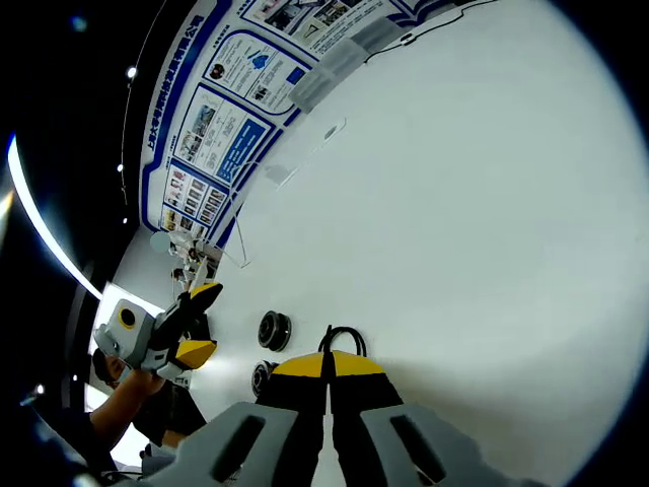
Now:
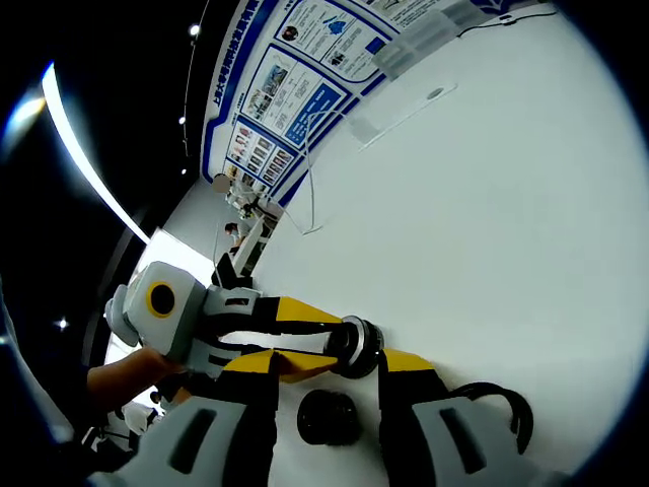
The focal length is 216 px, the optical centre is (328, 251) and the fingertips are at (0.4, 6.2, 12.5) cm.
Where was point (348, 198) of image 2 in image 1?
[269, 234]
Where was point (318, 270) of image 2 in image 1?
[254, 292]
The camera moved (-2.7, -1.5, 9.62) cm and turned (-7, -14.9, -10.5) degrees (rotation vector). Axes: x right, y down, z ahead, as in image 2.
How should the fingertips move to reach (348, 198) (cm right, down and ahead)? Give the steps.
Match in image 1: (269, 234)
Lens distortion: too large to triangulate
Depth by eye ≈ 32.7 cm
Right of the camera ≈ 3.0 cm
Down from the camera ≈ -8.3 cm
From the fingertips = (right, down, depth) - fingertips = (3.0, -8.3, 32.7) - (0.4, 6.2, 12.5) = (2.6, -14.5, 20.2) cm
Between the fingers? no
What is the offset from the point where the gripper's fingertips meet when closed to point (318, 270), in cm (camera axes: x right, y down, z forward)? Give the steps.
Match in image 1: (254, 292)
Lens distortion: too large to triangulate
Depth by eye ≈ 27.2 cm
Right of the camera = (x - centre x) * depth / focal length = (318 - 328) * 27.2 / 216 = -1.3 cm
Down from the camera = (y - centre y) * depth / focal length = (270 - 251) * 27.2 / 216 = 2.4 cm
From the fingertips = (right, down, depth) - fingertips = (-1.3, 2.4, 27.2) - (0.4, 6.2, 12.5) = (-1.7, -3.8, 14.7) cm
Between the fingers? no
